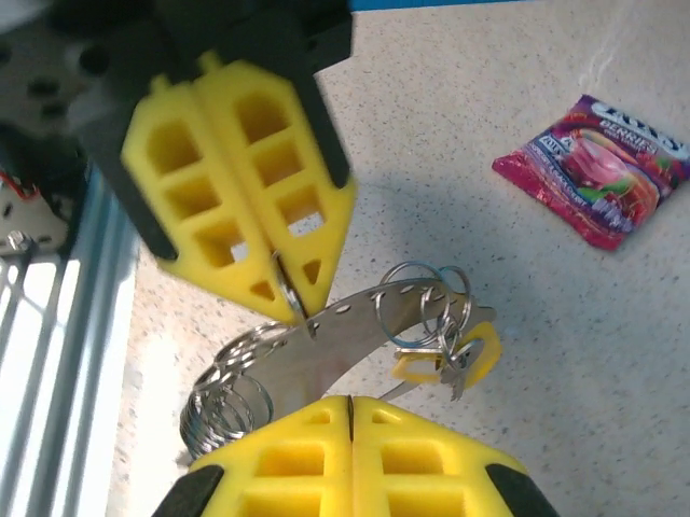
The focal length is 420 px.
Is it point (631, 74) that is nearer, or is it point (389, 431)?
point (389, 431)

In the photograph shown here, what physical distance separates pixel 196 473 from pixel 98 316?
30.7 cm

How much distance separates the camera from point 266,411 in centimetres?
11.9

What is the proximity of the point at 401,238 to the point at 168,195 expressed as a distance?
0.911ft

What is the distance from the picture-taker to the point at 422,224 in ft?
1.196

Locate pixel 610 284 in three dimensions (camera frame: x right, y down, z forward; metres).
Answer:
(0.212, 0.018, 0.335)

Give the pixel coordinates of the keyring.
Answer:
(345, 317)

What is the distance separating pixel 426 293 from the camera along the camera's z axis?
11.4cm

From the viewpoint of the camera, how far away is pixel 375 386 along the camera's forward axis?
291 millimetres

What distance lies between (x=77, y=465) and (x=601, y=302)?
1.270 ft

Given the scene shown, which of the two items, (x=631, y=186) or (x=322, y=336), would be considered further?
(x=631, y=186)

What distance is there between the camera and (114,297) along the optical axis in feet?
1.074

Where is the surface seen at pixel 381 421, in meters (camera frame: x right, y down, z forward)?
(0.007, 0.031, 0.081)

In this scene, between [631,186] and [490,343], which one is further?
[631,186]

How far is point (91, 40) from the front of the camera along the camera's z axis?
0.283 ft

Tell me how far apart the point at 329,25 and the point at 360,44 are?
42.5 centimetres

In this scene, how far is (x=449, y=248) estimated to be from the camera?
1.154 ft

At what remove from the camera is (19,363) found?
0.970ft
